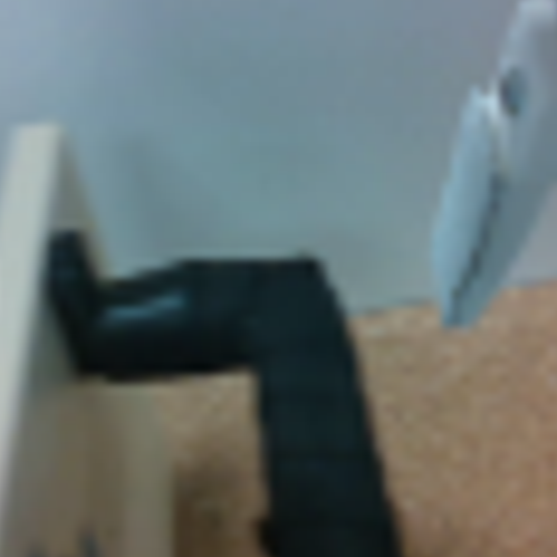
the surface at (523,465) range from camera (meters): 0.407
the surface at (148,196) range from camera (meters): 0.439
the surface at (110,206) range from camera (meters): 0.441
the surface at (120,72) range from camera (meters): 0.402
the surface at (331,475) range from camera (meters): 0.219
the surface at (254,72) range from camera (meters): 0.406
